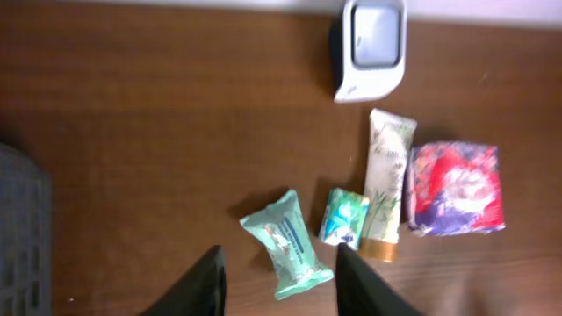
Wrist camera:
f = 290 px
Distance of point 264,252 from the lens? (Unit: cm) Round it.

Roughly 39 cm from the viewpoint.

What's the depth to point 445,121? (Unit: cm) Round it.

Its depth is about 46 cm.

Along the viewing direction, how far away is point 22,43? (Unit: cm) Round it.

It's roughly 36 cm from the lens.

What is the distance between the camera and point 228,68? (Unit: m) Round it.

Depth: 0.40 m.

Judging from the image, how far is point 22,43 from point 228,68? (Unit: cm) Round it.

roughly 26 cm

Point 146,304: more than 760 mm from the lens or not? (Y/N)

N.

